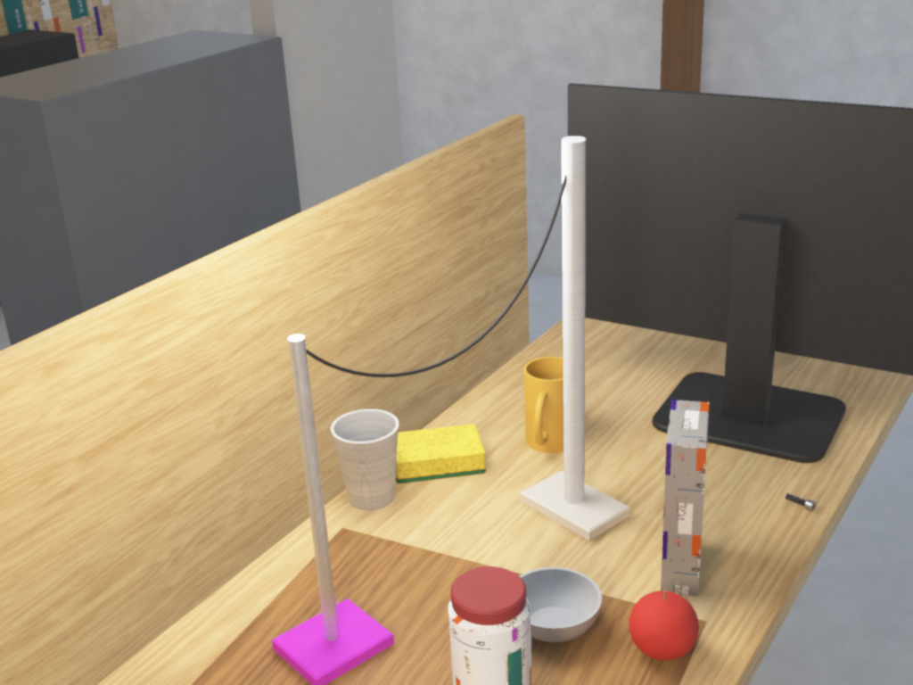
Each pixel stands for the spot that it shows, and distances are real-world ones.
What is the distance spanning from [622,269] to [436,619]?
0.56m

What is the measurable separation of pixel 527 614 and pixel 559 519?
0.34 metres

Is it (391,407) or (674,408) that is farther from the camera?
(391,407)

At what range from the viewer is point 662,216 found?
1.40 meters

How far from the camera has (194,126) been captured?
230.4 centimetres

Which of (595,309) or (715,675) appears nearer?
(715,675)

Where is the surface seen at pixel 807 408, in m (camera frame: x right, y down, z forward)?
(0.458, 0.086, 1.454)

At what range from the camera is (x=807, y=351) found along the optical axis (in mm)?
1377

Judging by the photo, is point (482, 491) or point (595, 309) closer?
point (482, 491)

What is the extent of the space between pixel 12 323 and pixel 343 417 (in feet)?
4.21

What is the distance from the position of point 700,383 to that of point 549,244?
86.74 inches

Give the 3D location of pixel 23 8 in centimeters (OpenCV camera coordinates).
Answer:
(-141.7, -109.3, 364.3)

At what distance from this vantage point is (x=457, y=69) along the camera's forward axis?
3.57 metres

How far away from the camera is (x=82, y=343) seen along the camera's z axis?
1164mm

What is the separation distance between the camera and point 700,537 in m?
1.10

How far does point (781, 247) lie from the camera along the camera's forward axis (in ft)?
4.35

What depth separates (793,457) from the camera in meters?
1.35
